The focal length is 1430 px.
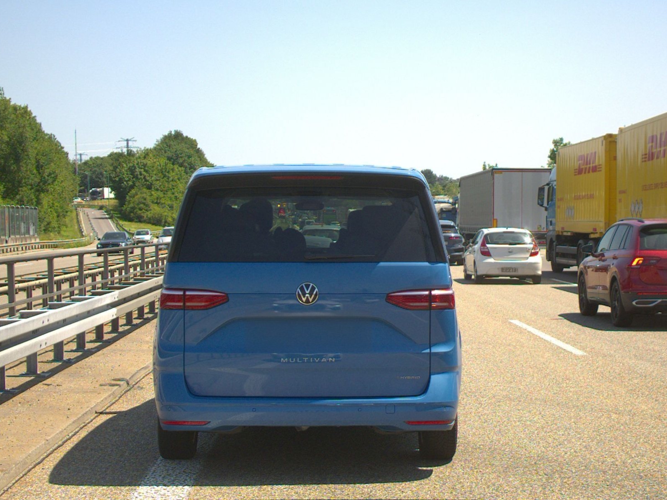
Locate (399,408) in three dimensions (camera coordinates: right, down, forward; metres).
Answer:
(0.38, 0.92, 8.30)

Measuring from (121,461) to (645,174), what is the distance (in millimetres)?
27314

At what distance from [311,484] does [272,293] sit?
1.15 meters

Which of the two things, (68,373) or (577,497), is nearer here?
(577,497)

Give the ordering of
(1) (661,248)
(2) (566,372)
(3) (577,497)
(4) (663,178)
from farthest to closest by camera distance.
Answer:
1. (4) (663,178)
2. (1) (661,248)
3. (2) (566,372)
4. (3) (577,497)

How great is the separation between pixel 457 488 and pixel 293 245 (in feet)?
5.65

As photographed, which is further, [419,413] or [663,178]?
[663,178]

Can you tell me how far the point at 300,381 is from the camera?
27.5 ft

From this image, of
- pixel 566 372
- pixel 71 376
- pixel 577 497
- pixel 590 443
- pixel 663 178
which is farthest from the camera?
pixel 663 178

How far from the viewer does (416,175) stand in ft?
28.4

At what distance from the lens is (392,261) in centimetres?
843

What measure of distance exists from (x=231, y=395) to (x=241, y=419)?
17cm

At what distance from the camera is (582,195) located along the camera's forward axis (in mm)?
43031

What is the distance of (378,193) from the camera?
27.9ft

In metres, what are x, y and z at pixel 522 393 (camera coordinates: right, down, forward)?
(1.72, 1.30, 12.93)

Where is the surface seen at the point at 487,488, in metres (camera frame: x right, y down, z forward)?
(0.90, 1.38, 8.28)

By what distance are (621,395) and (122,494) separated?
6.09 meters

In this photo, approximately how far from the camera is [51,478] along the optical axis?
8476 millimetres

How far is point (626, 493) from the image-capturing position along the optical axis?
8132 mm

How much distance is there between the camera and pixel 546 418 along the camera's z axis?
11203 mm

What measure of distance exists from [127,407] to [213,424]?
3.58 meters

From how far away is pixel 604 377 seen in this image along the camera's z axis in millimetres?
14272
